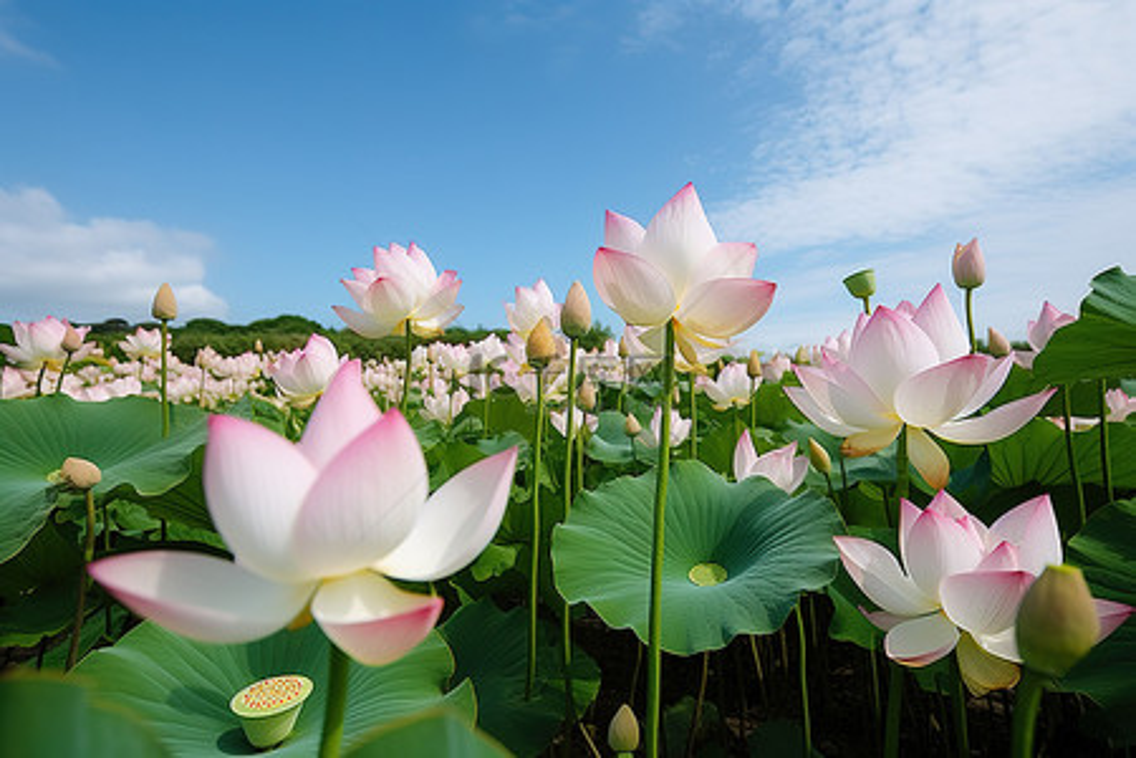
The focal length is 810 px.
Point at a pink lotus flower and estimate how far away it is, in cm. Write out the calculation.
Pixel: (319, 534)
Endpoints: (112, 589), (511, 478)
Apparent span = sqrt((511 - 112)^2 + (589 - 478)^2) = 414 px
Actual span: about 22.6 cm
Distance = focal length * actual span / apparent span = 810 * 22.6 / 414 = 44.2 cm
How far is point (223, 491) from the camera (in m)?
0.435
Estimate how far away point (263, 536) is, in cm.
43.8
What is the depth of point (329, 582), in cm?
46.5
